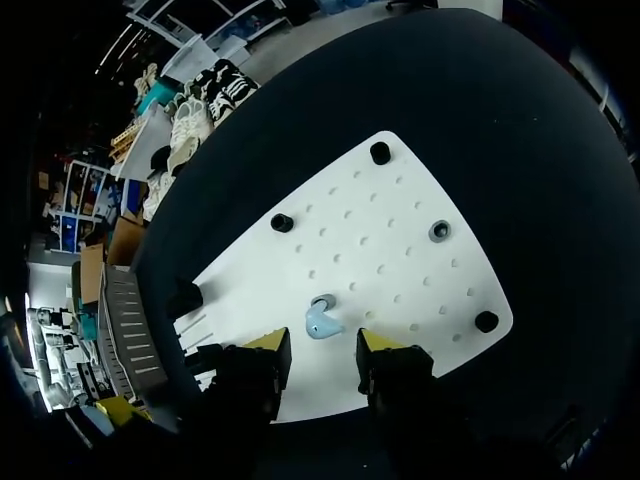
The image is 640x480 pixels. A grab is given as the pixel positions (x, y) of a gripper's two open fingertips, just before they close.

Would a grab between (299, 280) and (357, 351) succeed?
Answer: Yes

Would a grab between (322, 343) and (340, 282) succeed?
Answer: Yes

